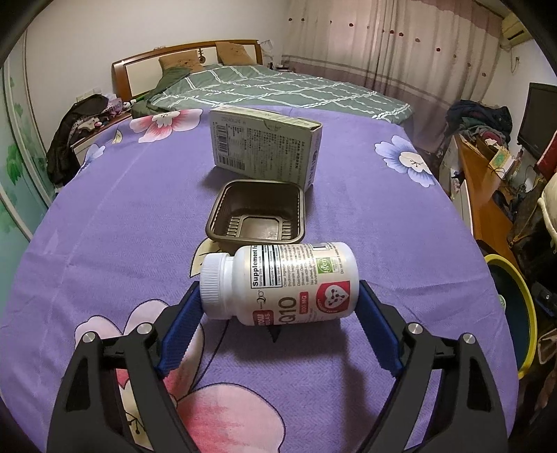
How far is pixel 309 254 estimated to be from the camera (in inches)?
4.38

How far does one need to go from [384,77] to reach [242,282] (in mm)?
3044

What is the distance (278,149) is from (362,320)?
0.512 feet

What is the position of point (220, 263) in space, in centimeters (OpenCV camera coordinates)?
(-3.0, 1.8, 11.0)

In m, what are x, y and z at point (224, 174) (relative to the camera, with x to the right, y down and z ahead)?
(-0.060, -0.063, 0.235)

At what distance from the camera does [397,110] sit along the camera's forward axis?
1215 millimetres

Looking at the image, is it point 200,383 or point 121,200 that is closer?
point 200,383

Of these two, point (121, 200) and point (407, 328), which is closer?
point (407, 328)

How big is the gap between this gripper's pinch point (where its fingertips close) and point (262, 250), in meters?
0.03

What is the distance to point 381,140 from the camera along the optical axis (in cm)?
31.8

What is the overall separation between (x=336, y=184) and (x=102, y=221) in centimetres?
26.7

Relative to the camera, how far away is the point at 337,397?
0.312 ft

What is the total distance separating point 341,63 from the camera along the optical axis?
7.144 ft

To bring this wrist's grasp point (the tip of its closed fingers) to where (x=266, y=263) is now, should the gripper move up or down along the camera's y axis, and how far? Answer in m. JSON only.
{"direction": "up", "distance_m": 0.018}

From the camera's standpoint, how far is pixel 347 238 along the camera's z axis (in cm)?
17.8

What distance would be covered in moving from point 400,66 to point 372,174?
282.2 cm

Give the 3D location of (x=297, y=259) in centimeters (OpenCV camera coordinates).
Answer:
(1.1, 1.5, 10.8)

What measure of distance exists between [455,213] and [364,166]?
5.79 inches

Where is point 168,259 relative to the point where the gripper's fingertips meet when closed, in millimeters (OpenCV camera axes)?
(-86, -11, 25)

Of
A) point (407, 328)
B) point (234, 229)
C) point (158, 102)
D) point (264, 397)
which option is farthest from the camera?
point (158, 102)

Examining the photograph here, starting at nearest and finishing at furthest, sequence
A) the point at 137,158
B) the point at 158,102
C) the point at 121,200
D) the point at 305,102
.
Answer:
the point at 121,200 < the point at 137,158 < the point at 305,102 < the point at 158,102

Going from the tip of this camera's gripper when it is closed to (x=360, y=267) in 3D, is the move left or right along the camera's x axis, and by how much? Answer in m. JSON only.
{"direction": "right", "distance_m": 0.067}

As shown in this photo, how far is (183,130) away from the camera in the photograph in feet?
1.06

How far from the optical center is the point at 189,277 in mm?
147

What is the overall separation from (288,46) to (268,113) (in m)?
3.49

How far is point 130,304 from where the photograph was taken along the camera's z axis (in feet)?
0.41

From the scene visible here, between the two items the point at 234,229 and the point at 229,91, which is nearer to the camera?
the point at 234,229
